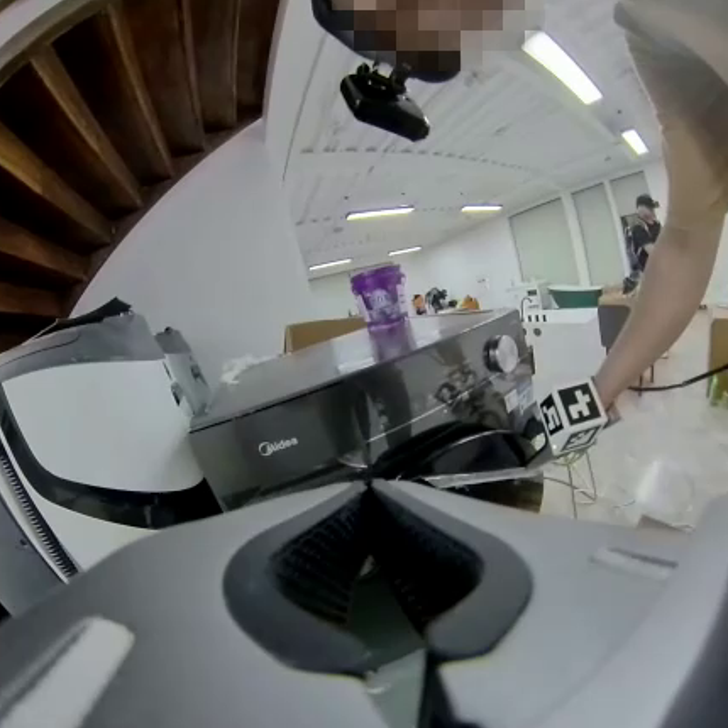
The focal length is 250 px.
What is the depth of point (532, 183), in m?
3.618
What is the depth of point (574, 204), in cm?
358.6
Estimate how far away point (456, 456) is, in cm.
34.1
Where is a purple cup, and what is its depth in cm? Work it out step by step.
Pixel: (376, 295)
Edge pixels: (358, 301), (402, 292)
Span in pixels = √((402 − 358)² + (301 − 292)²) = 45 px
Actual span ≈ 12.7 cm
Depth = focal length × actual span / span in pixels = 250 × 12.7 / 45 = 70.6 cm
